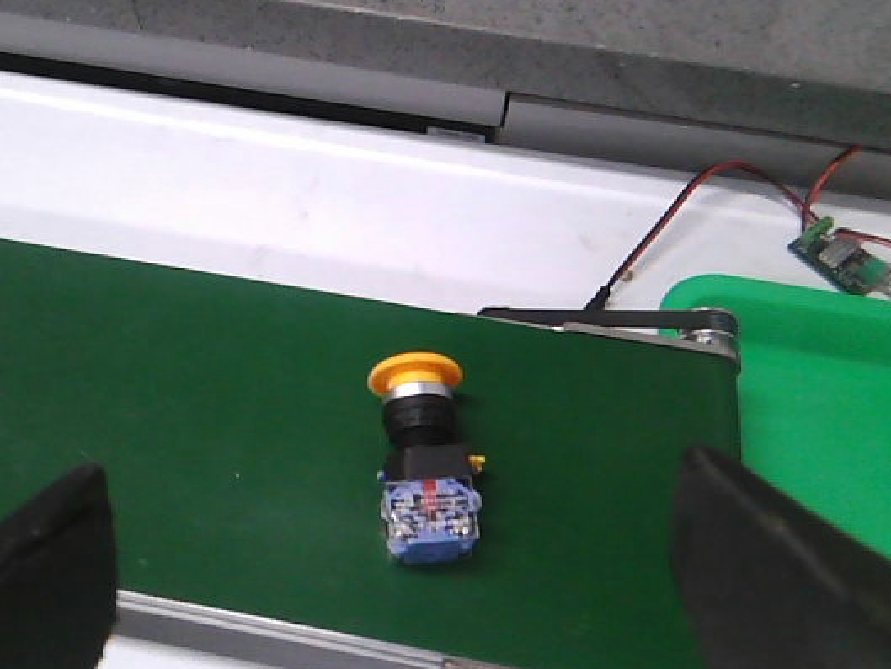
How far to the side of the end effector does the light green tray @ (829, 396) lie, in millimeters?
The arm's lateral step to align the jaws with the light green tray @ (829, 396) is 225 mm to the right.

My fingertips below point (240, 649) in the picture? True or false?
False.

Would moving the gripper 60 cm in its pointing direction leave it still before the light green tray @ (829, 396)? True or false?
false

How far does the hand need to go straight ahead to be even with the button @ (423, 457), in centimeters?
The axial distance from the jaws to the button @ (423, 457) is 16.8 cm.

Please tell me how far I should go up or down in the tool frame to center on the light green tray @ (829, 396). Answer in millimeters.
In the gripper frame, the vertical correction needed to align with the light green tray @ (829, 396) is 132 mm down.

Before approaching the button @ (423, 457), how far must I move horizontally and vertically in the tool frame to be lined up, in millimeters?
The alignment correction needed for the button @ (423, 457) in gripper coordinates is 10 mm to the right and 94 mm down.

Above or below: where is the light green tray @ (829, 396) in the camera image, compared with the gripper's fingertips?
In the camera image, the light green tray @ (829, 396) is above the gripper's fingertips.

